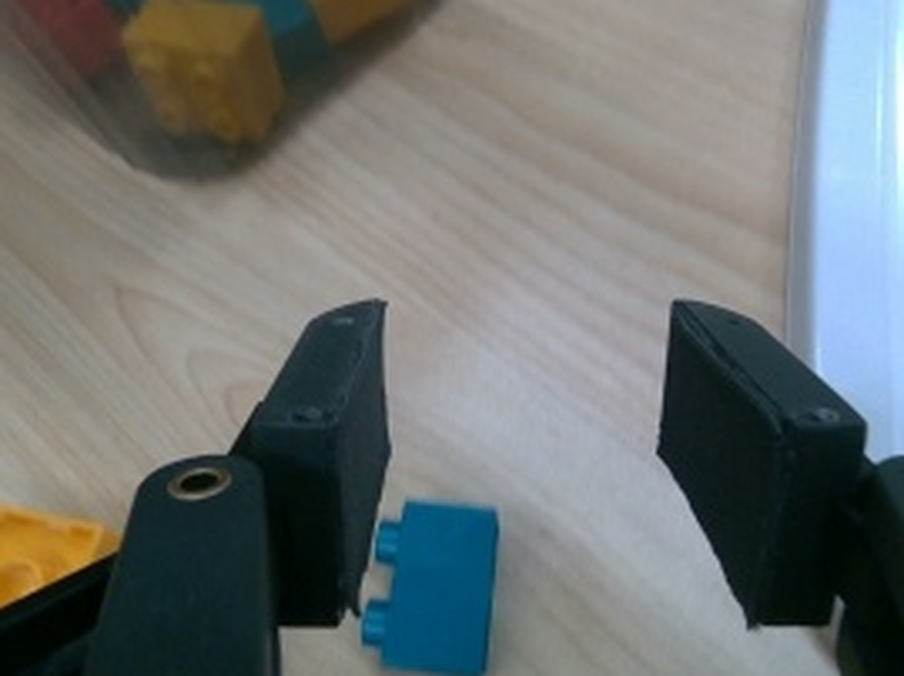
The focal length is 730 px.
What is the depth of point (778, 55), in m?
0.218
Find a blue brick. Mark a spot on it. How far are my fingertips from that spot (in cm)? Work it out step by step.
Where the fingertips would meet: at (524, 356), depth ≈ 11.2 cm
Blue brick: at (440, 583), depth ≈ 14.0 cm
Forward = object depth - fingertip depth = 14.0 - 11.2 = 2.8 cm
Right of the fingertips ≈ -1.4 cm
Down from the fingertips ≈ 4.5 cm
Straight-line distance = √(forward² + right² + down²) = √(2.8² + (-1.4)² + 4.5²) = 5.5 cm
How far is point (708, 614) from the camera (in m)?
0.148
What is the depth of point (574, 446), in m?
0.167
